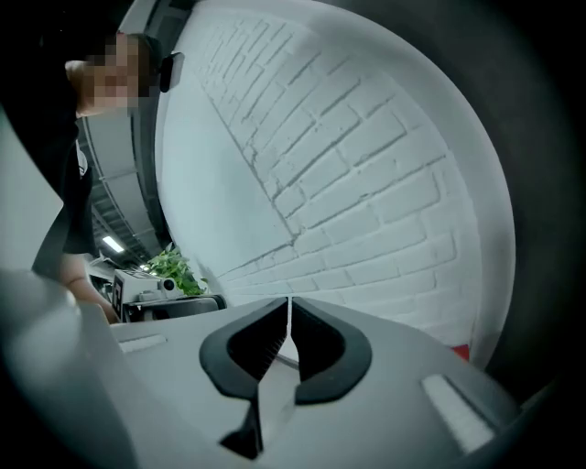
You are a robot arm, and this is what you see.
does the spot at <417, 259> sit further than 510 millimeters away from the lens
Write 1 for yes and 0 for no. 0
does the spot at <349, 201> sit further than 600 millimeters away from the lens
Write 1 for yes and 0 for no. 0
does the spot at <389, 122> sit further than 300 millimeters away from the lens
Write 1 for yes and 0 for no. 0
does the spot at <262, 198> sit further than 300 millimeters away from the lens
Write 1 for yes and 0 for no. 1
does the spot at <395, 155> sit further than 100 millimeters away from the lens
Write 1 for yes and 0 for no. 1
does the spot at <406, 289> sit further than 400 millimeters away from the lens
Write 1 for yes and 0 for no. 0
